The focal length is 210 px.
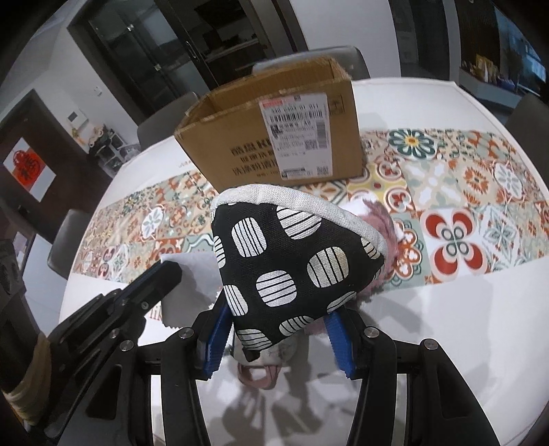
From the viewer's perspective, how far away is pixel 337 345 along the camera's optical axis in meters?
0.078

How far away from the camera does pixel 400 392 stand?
142mm

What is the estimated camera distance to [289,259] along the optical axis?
0.085 m

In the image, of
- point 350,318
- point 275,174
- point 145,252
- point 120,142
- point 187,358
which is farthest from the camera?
point 120,142

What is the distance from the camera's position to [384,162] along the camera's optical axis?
28.7cm

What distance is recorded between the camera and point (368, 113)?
364mm

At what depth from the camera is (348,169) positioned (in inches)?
10.78

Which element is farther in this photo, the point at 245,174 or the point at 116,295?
the point at 245,174

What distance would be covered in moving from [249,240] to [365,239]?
0.048 metres

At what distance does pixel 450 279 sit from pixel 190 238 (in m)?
0.386

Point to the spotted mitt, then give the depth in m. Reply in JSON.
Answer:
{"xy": [291, 260], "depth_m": 0.085}

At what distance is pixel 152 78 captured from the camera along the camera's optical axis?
45.03 inches

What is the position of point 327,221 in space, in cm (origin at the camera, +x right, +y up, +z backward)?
(1.9, 0.6, -7.8)

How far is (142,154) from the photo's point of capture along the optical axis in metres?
0.736

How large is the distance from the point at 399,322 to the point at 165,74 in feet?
6.442

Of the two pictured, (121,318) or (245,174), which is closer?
(121,318)

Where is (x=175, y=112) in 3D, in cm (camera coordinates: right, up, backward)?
(-40.0, 48.5, -64.9)

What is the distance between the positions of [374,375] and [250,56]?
3.550m
